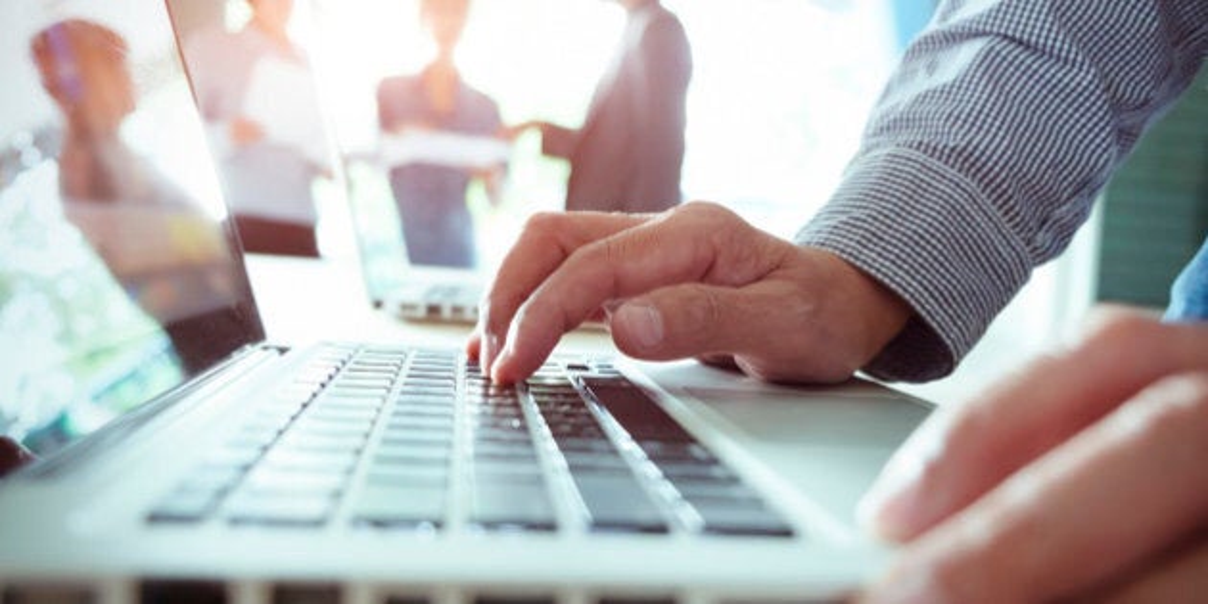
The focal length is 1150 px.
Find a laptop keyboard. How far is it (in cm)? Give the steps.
Pixel: (464, 455)
Edge pixels: (171, 489), (787, 524)
Apparent size = sqrt((787 - 171)^2 + (524 - 489)^2) = 617 px
Real size ≈ 10.9 cm
Depth = focal length * real size / apparent size = 1150 * 10.9 / 617 = 20.3 cm
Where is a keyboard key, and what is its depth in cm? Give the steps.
Pixel: (278, 509)
Edge pixels: (227, 509), (330, 509)
Apparent size = 330 - 227 = 103 px
Real size ≈ 1.5 cm
Depth = focal length * real size / apparent size = 1150 * 1.5 / 103 = 16.7 cm
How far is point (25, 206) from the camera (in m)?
0.240
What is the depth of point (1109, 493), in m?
0.165
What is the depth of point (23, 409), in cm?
22.9
